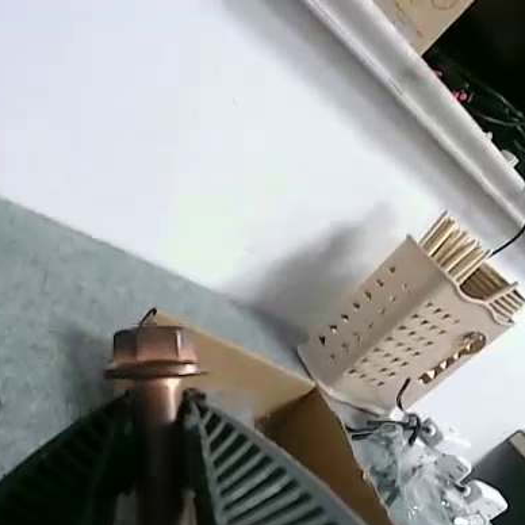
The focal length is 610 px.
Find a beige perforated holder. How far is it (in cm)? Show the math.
Pixel: (412, 325)
Edge pixels: (334, 397), (486, 258)
Apparent size = √((486 - 334)² + (397 - 258)²) = 206 px
Physical size ≈ 19.8 cm
Depth = focal length · physical size / apparent size = 610 · 19.8 / 206 = 58.6 cm
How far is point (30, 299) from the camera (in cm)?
37.6
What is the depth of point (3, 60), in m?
0.40
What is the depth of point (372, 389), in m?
0.61
